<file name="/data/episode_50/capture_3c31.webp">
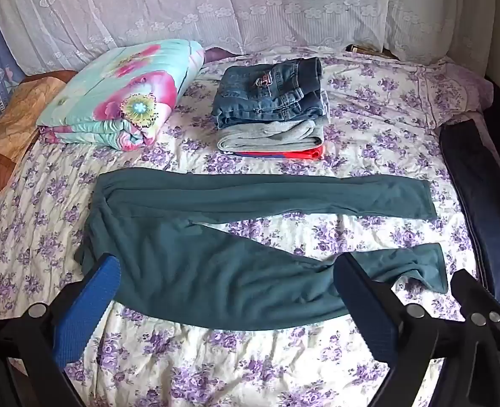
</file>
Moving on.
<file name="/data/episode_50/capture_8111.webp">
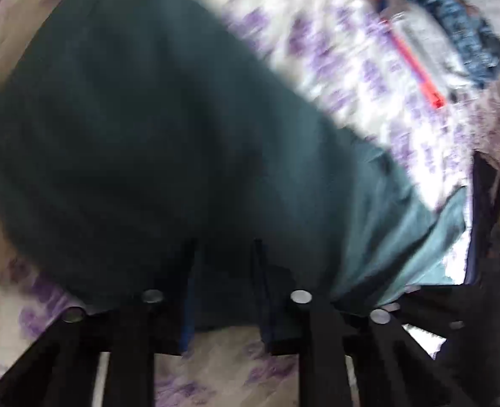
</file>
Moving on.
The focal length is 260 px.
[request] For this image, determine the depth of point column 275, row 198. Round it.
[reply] 0.15 meters.
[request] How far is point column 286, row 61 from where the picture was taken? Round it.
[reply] Point column 286, row 61 sits about 0.16 meters away.
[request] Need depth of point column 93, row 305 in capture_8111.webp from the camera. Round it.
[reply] About 0.10 meters.
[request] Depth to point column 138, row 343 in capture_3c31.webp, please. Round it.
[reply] Its depth is about 0.32 meters.
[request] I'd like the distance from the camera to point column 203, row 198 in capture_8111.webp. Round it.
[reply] Point column 203, row 198 in capture_8111.webp sits about 0.13 meters away.
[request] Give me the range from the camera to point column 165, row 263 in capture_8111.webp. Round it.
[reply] Depth: 0.12 meters.
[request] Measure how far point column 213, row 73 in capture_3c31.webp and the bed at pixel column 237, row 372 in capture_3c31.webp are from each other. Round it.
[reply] I get 0.78 meters.
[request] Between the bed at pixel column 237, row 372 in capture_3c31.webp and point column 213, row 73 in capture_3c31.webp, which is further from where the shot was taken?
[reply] Point column 213, row 73 in capture_3c31.webp sits farther back.
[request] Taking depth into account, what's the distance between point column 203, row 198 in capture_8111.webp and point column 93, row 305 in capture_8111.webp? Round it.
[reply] About 0.08 meters.
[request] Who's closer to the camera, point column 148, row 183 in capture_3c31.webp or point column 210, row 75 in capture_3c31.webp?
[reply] Point column 148, row 183 in capture_3c31.webp is nearer the lens.
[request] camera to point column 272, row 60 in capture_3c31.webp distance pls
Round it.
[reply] Roughly 0.67 meters.
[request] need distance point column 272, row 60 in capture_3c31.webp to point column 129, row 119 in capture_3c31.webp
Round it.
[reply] 0.44 meters
